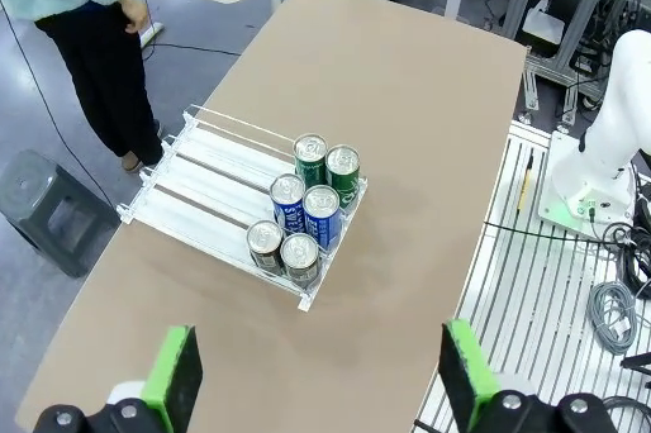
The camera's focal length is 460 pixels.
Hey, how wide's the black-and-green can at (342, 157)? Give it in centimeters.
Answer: about 4.6 centimeters
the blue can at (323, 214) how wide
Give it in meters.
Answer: about 0.050 meters
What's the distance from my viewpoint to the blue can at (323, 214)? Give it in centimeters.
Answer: about 62.6 centimeters
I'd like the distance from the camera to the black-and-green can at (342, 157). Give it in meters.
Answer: about 0.669 meters
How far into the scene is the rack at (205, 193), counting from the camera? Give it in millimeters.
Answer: about 801 millimeters
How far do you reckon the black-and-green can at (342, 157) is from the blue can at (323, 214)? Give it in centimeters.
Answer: about 9.6 centimeters
